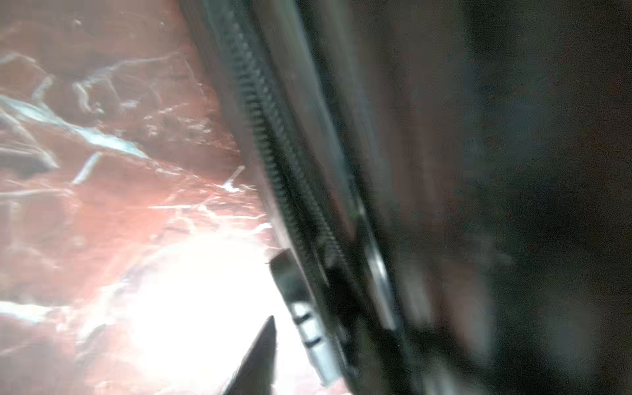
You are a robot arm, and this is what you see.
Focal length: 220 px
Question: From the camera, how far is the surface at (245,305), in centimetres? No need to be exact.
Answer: It's roughly 18 cm from the lens.

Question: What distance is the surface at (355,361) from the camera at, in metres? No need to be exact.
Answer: Estimated at 0.09 m.

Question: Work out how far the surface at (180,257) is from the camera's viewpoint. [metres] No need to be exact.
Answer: It's about 0.16 m away.

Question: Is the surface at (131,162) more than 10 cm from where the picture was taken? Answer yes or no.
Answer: yes

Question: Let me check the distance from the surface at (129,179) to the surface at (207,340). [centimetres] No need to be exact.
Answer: Around 13 cm, point to point.

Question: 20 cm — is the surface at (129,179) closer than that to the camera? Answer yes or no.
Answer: yes

